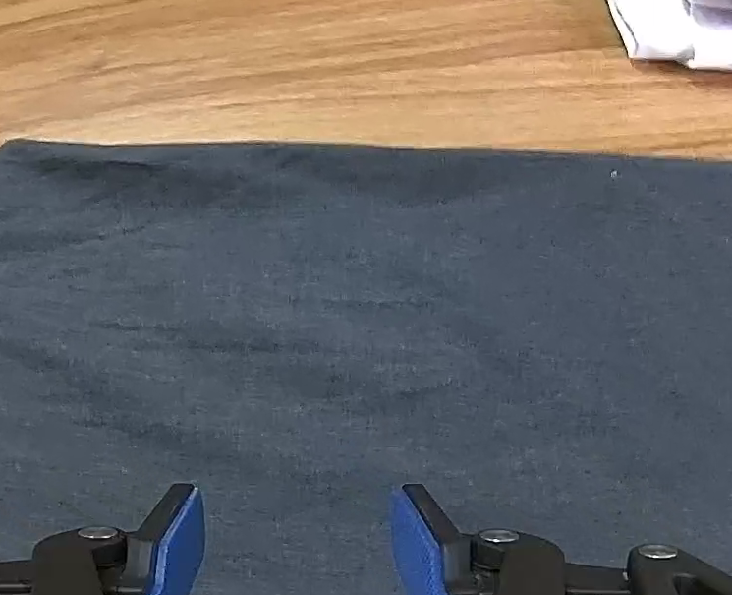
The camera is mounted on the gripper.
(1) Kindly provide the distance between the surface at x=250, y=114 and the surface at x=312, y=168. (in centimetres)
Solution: Approximately 5.5 cm
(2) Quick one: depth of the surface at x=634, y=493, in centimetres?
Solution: Approximately 23.2 cm
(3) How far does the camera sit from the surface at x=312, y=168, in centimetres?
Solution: Approximately 29.3 cm
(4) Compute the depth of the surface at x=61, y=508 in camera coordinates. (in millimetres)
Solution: Approximately 211 mm
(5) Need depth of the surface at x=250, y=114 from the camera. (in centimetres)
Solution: Approximately 32.5 cm
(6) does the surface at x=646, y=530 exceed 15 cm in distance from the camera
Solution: Yes
